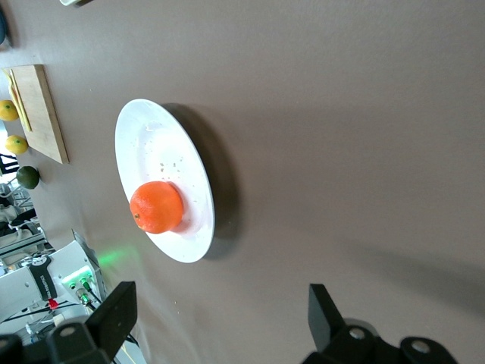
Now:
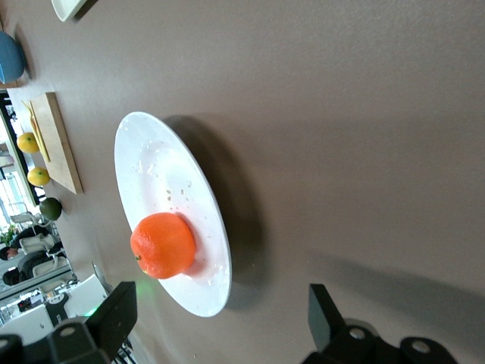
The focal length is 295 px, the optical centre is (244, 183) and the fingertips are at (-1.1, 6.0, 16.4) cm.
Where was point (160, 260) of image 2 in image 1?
[156, 218]
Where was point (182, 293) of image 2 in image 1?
[169, 245]
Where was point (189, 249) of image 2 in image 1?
[178, 211]
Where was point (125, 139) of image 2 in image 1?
[127, 119]
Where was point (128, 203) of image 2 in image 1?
[124, 172]
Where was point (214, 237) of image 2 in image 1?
[200, 201]
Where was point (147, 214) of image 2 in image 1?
[142, 182]
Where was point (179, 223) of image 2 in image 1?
[171, 190]
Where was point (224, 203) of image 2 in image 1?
[210, 175]
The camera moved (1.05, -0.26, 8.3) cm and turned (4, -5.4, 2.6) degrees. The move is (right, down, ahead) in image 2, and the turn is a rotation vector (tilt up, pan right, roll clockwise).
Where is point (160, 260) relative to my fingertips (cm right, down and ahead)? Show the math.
Same point in image 1: (156, 218)
Lens distortion: small
With the camera's turn undone = (156, 218) rotated by (-4, 5.4, -2.6) degrees = (187, 241)
Shift in x = 187 - 160 = 27 px
Pixels from centre = 187 - 244 = -57 px
Depth = (focal length * move right - pixels from centre * move ahead) / shift = (295 * 1.05 - (-57) * 8.3) / 27 = (309.75 - (-473.1)) / 27 = 782.85 / 27 = 29.0 cm
Right of the camera = (x - centre x) * depth / focal length = (160 - 244) * 29.0 / 295 = -8.3 cm
Down from the camera = (y - centre y) * depth / focal length = (260 - 183) * 29.0 / 295 = 7.6 cm
From the fingertips = (right, down, depth) - fingertips = (-8.3, 7.6, 29.0) - (-1.1, 6.0, 16.4) = (-7.2, 1.6, 12.6) cm
Between the fingers? no
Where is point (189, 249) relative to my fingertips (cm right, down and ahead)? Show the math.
Same point in image 1: (178, 211)
Lens distortion: small
With the camera's turn undone = (178, 211) rotated by (-4, 5.4, -2.6) degrees = (208, 234)
Shift in x = 208 - 189 = 19 px
Pixels from centre = 208 - 244 = -36 px
Depth = (focal length * move right - pixels from centre * move ahead) / shift = (295 * 1.05 - (-36) * 8.3) / 19 = (309.75 - (-298.8)) / 19 = 608.55 / 19 = 32.0 cm
Right of the camera = (x - centre x) * depth / focal length = (189 - 244) * 32.0 / 295 = -6.0 cm
Down from the camera = (y - centre y) * depth / focal length = (249 - 183) * 32.0 / 295 = 7.2 cm
From the fingertips = (right, down, depth) - fingertips = (-6.0, 7.2, 32.0) - (-1.1, 6.0, 16.4) = (-4.9, 1.2, 15.6) cm
Between the fingers? no
